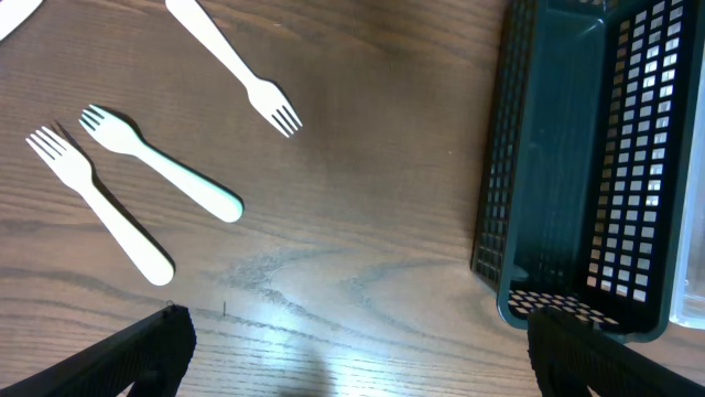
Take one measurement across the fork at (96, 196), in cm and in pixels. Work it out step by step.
Real size ~ 16.8 cm
Opposite edges: (39, 130), (170, 280)
Size in the image = sqrt((170 - 39)**2 + (280 - 130)**2) = 199 px
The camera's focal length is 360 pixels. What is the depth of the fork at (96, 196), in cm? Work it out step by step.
Depth = focal length * real size / size in the image = 360 * 16.8 / 199 = 30.4 cm
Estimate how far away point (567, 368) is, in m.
0.076
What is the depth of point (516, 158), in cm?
25.8
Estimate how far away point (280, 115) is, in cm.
31.6
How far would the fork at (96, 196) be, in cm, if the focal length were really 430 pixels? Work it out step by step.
Depth = focal length * real size / size in the image = 430 * 16.8 / 199 = 36.3 cm
